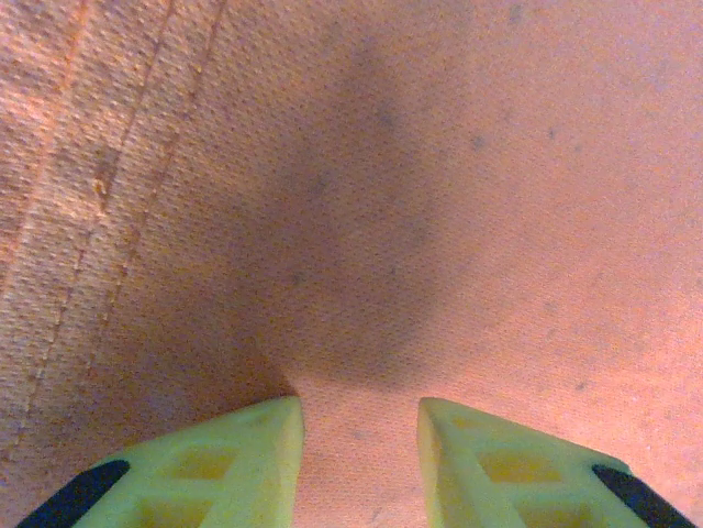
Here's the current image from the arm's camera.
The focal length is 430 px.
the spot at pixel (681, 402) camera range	14.6 cm.
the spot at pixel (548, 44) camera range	8.3 cm.
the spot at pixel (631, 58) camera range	9.0 cm.
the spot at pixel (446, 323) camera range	9.8 cm.
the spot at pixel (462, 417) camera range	7.9 cm.
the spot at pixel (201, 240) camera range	7.4 cm.
